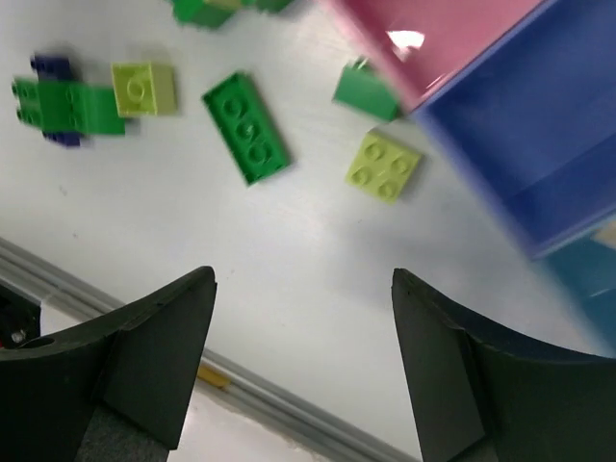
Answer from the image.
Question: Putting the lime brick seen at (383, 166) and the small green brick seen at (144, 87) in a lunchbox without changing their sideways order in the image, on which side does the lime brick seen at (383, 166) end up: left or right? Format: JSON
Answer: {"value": "right"}

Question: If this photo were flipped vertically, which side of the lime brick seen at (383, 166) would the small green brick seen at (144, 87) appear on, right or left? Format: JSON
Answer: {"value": "left"}

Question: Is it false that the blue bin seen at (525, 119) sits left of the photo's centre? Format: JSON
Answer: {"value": "yes"}

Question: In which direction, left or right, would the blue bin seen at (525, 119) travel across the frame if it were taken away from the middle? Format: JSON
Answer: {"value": "right"}

